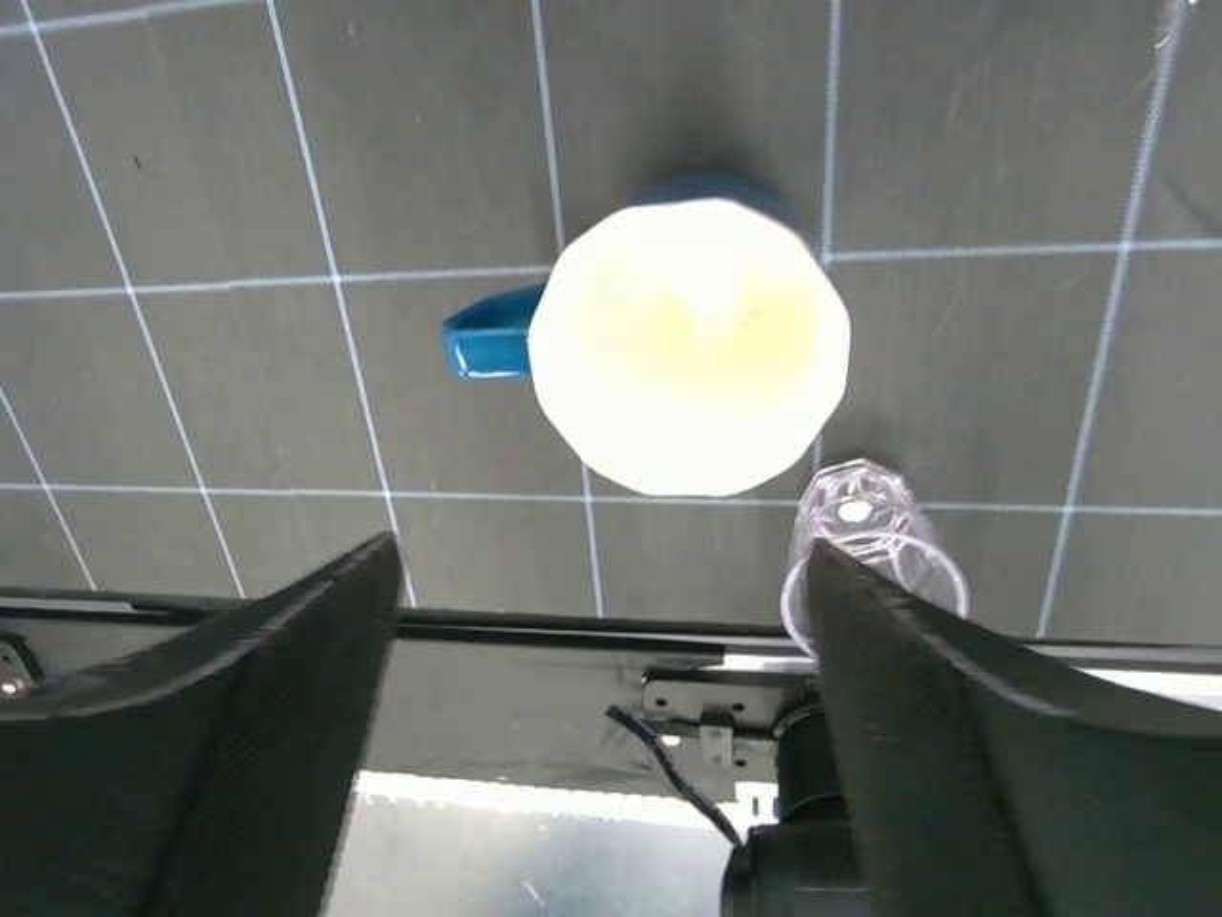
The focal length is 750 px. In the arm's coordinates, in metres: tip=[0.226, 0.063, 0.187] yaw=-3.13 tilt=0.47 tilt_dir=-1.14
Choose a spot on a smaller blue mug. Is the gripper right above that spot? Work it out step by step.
Smaller blue mug: at (482, 335)
Spot straight below the gripper: (652, 422)
Error right in the picture ≈ -0.052 m
Error up in the picture ≈ 0.019 m
Picture right, in the arm's axes = (cos(yaw), sin(yaw)) = (cos(-3.13), sin(-3.13)) = (-1.000, -0.012)
Picture up, in the arm's axes = (-sin(yaw), cos(yaw)) = (0.012, -1.000)
Move = error right × picture right + error up × picture up = -0.052 × (-1.000, -0.012) + 0.019 × (0.012, -1.000) = (0.052, -0.018) m
Goal = tip + move = (0.226, 0.063) + (0.052, -0.018) = (0.278, 0.045) m
Length of the move = √(0.052² + (-0.018)²) = 0.055 m
Lined up (within 0.02 m)? 0.055 ≥ 0.02, so no
